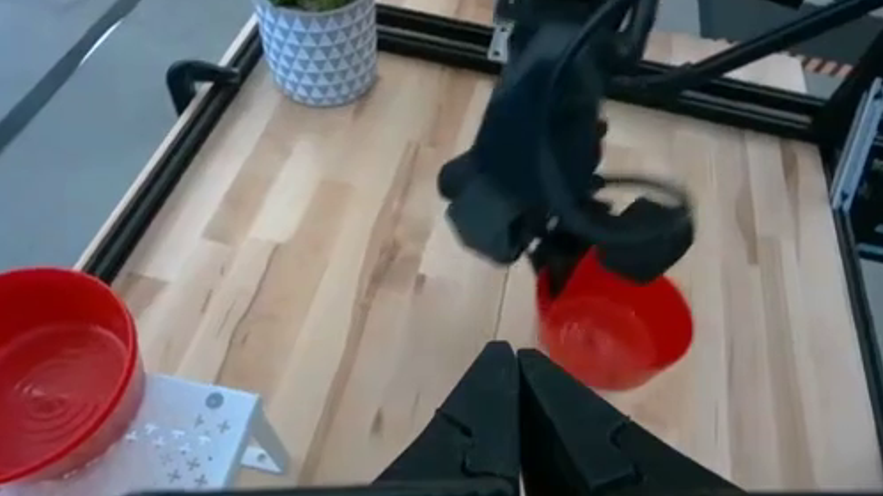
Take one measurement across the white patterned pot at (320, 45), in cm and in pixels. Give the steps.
Actual span ≈ 12.5 cm
Edges: (264, 53), (375, 39)
Span in the image = sqrt((375 - 264)^2 + (53 - 39)^2) = 112 px
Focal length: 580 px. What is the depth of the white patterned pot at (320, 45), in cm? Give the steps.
Distance from the camera = focal length * actual span / span in the image = 580 * 12.5 / 112 = 64.7 cm
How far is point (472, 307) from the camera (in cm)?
55.6
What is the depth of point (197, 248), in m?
0.560
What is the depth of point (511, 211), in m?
0.335
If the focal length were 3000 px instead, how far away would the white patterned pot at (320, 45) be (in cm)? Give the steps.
Distance from the camera = focal length * actual span / span in the image = 3000 * 12.5 / 112 = 334.8 cm
